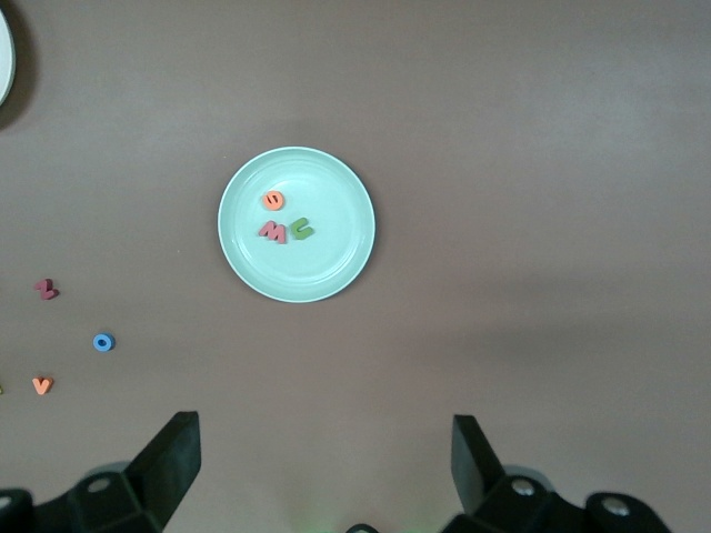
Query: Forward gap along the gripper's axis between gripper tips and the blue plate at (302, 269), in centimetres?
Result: 41.7 centimetres
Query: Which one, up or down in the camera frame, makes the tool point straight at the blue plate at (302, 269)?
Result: up
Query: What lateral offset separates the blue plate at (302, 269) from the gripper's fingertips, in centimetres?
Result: 6.0 centimetres to the left
